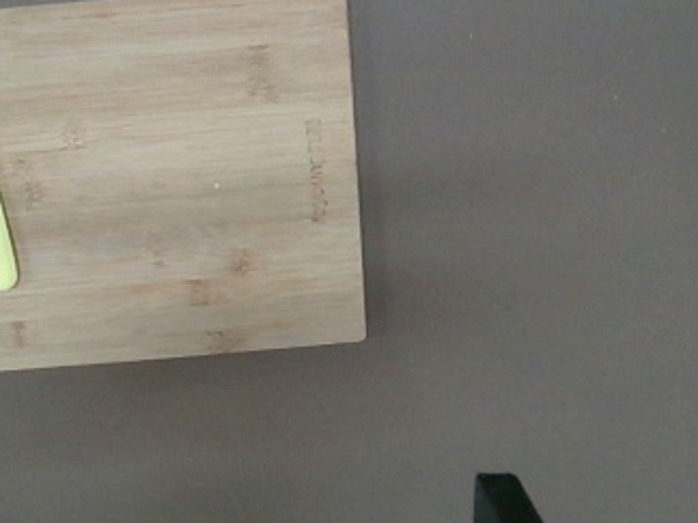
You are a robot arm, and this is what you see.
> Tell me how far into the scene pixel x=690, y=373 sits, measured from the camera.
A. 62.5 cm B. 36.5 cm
A
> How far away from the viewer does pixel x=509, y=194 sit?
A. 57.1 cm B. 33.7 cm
A
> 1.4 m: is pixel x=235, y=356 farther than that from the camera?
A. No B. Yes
A
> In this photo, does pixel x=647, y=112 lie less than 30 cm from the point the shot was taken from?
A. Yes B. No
B
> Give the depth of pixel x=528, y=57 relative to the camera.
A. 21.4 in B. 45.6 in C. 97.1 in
A
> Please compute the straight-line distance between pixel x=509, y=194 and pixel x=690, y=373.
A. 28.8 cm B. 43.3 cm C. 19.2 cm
C
